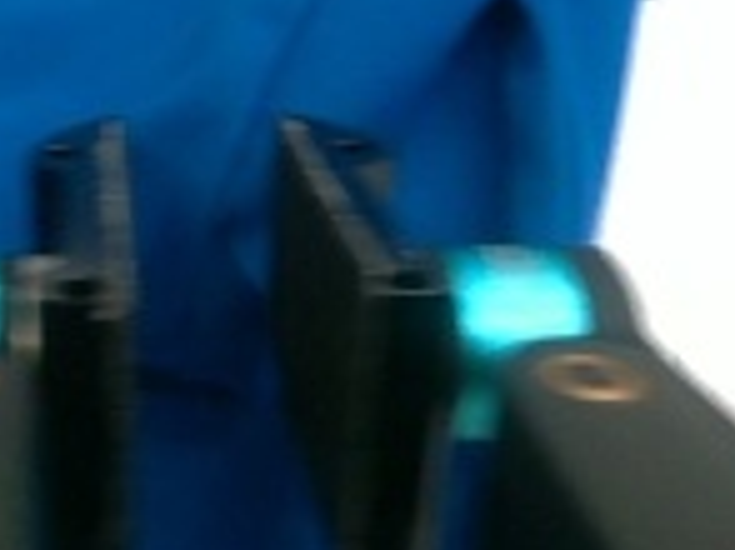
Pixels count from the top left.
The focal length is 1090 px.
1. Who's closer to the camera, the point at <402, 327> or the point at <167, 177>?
the point at <402, 327>
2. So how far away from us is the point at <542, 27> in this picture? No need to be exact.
~131 millimetres
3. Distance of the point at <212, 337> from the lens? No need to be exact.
~127 millimetres
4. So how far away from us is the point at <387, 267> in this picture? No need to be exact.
~85 millimetres
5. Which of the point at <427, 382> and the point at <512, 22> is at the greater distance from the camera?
the point at <512, 22>
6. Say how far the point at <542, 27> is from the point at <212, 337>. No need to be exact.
~52 millimetres
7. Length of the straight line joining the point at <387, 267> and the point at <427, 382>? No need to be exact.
~9 millimetres
